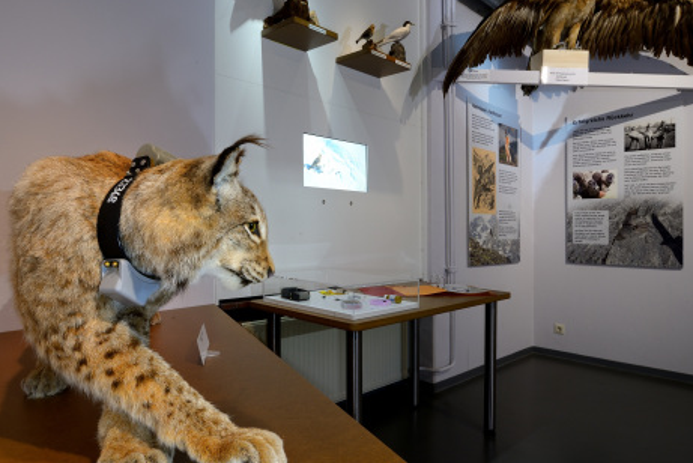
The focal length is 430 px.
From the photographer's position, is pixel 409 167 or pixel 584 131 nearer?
pixel 409 167

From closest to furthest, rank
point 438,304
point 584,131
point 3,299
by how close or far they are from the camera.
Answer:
point 3,299, point 438,304, point 584,131

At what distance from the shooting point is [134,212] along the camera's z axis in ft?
2.22

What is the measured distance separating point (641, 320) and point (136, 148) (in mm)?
4411

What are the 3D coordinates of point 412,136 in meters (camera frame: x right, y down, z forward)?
(0.55, -0.79, 3.45)

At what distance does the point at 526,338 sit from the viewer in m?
4.57

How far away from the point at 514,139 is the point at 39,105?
4.08 m

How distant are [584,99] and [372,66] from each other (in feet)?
8.54

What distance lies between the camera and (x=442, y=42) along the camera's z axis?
3.54 m

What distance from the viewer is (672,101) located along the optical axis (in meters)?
3.74

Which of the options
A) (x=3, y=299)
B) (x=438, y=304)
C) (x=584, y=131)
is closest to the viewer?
(x=3, y=299)

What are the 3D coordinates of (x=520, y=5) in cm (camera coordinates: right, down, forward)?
(120, -155, 282)

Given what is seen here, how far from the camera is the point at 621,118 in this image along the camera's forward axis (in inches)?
159

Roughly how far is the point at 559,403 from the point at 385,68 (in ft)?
9.31

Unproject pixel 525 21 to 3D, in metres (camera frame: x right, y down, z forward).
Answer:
(1.24, -1.46, 2.86)

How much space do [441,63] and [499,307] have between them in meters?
2.36

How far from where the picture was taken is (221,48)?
2322mm

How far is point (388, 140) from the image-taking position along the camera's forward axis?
10.7 feet

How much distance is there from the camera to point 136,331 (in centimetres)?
72

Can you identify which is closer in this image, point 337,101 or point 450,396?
point 337,101

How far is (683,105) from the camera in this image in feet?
12.1

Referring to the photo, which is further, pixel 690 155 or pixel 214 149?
pixel 690 155

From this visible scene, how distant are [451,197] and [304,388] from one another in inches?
114
